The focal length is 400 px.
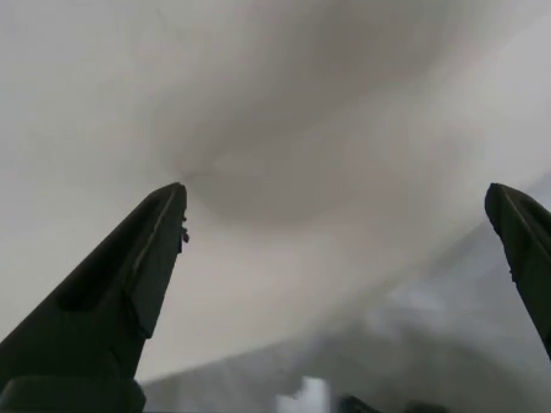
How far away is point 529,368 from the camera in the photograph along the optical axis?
0.59m

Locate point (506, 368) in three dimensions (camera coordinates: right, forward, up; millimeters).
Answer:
(361, 605, -254)

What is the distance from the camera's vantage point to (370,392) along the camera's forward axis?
730 mm

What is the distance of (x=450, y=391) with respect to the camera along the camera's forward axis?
650mm

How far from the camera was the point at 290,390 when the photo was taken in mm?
840

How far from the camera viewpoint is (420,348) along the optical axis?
0.69 meters

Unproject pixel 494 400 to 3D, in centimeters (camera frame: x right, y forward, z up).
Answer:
(34.4, 61.0, -30.5)

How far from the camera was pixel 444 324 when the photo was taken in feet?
2.19

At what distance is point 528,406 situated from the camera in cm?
58.0

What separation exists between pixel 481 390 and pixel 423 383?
0.09 metres

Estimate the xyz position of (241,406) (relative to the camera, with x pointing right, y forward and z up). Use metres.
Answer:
(-0.074, 0.907, -0.443)

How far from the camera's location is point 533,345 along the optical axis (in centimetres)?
58.4

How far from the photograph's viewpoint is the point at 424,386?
67.5 cm
